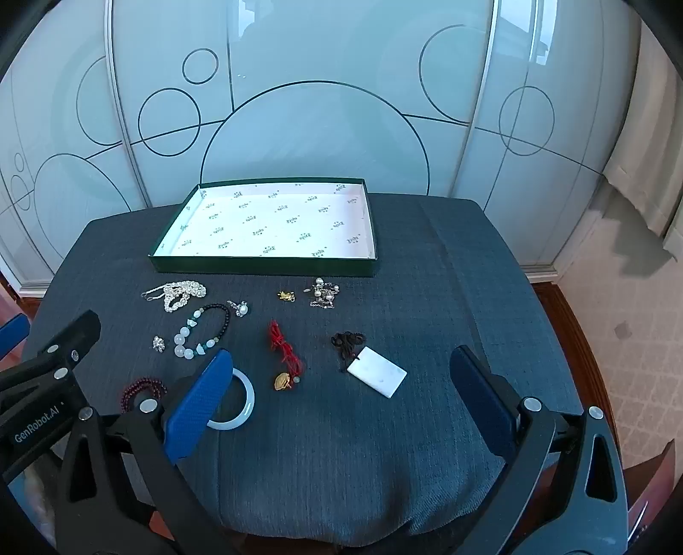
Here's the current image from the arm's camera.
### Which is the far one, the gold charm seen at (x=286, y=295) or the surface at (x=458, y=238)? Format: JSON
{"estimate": "surface at (x=458, y=238)"}

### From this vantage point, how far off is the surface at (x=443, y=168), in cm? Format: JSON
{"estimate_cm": 51}

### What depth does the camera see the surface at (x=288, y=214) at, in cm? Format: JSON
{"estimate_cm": 44}

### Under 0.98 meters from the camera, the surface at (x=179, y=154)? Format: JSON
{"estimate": true}

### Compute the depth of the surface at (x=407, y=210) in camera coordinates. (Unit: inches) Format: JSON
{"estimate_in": 18}

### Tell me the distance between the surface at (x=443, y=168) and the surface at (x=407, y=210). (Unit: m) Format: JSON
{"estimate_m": 0.16}

